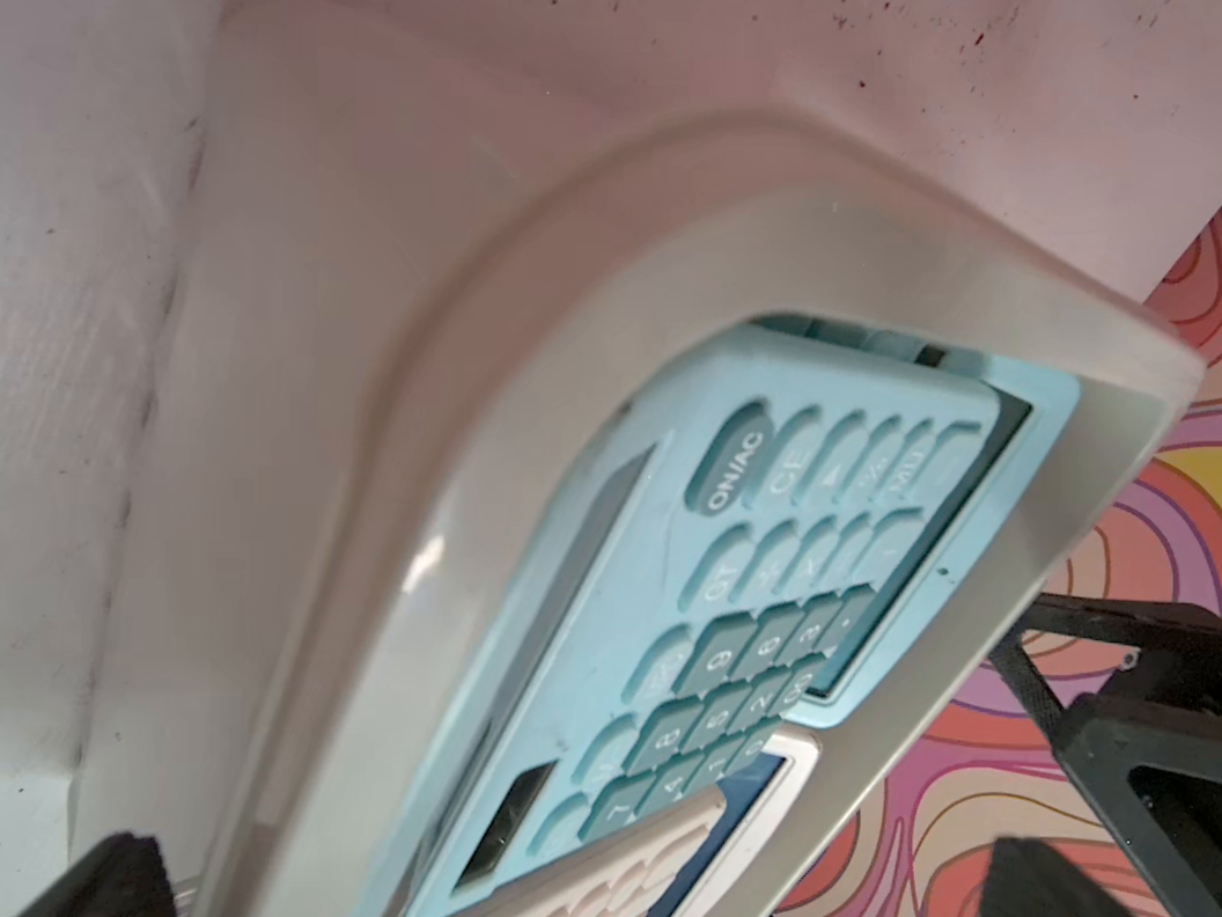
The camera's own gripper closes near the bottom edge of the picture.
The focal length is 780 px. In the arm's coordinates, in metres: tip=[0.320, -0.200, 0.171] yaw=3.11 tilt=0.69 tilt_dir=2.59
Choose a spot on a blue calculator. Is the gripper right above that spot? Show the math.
Blue calculator: at (772, 518)
Where the gripper would land: (234, 268)
Gap right in the image ≈ 0.052 m
Gap up in the image ≈ 0.001 m
Image right, in the arm's axes = (cos(yaw), sin(yaw)) = (cos(3.11), sin(3.11)) = (-1.000, 0.032)
Image up, in the arm's axes = (-sin(yaw), cos(yaw)) = (-0.032, -1.000)
Move = gap right × image right + gap up × image up = 0.052 × (-1.000, 0.032) + 0.001 × (-0.032, -1.000) = (-0.052, 0.001) m
New position = tip + move = (0.320, -0.200) + (-0.052, 0.001) = (0.268, -0.199) m
Distance to move = √((-0.052)² + 0.001²) = 0.052 m
Lined up (within 0.02 m)? 0.052 ≥ 0.02, so no
